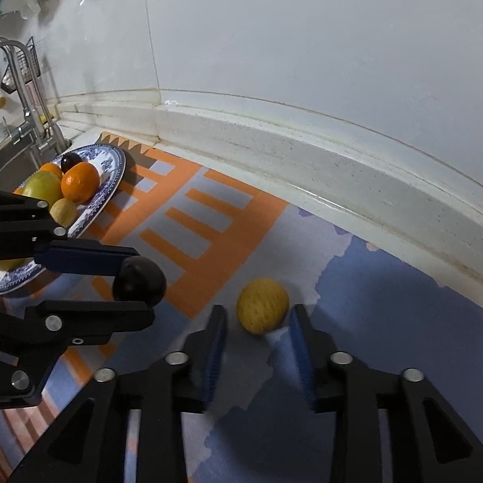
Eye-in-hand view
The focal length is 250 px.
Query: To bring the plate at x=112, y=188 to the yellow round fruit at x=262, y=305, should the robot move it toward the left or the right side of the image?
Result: Right.
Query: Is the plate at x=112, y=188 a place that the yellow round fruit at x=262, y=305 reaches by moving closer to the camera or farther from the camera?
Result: Farther.
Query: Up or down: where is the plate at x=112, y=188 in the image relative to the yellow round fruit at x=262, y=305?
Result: Up.
